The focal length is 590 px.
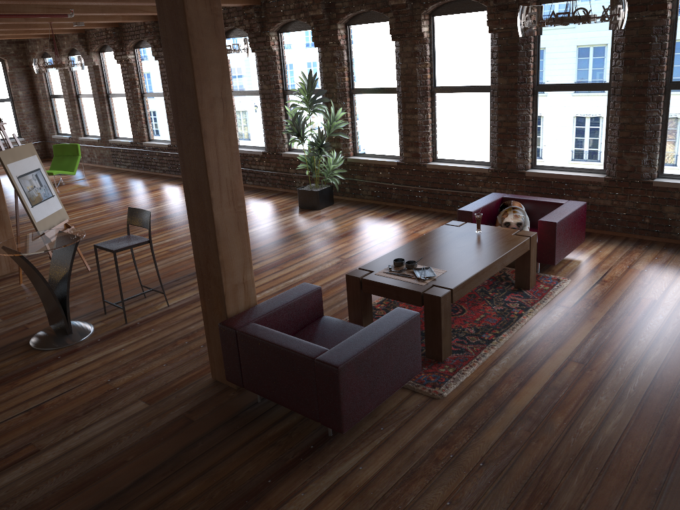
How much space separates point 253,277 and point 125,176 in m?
9.81

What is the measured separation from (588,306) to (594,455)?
6.81 feet

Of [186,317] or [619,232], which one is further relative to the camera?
[619,232]

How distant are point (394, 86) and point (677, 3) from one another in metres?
3.70

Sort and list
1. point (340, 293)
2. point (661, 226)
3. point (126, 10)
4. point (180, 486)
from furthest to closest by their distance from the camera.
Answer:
1. point (126, 10)
2. point (661, 226)
3. point (340, 293)
4. point (180, 486)

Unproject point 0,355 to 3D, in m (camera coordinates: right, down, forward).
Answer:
(-2.92, 1.10, 5.08)

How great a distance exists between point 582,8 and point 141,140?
10.8 metres

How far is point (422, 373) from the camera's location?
14.1ft

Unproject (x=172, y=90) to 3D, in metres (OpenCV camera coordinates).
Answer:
(-1.09, -0.89, 3.82)

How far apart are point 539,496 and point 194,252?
2.64 metres

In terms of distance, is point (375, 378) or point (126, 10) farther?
point (126, 10)

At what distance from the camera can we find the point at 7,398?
440 cm

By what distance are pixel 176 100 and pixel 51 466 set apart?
2401 millimetres

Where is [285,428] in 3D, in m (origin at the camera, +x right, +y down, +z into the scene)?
(-0.35, 1.30, 3.80)

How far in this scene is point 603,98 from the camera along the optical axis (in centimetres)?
680

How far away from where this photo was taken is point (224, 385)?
435 cm

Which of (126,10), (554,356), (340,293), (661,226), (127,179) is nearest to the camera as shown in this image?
(554,356)

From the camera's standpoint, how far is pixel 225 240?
158 inches

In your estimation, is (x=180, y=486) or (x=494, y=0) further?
(x=494, y=0)

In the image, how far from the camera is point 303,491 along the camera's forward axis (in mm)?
3241

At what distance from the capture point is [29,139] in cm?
1589

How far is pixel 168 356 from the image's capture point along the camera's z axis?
15.9 ft

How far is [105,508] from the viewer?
3.22 m
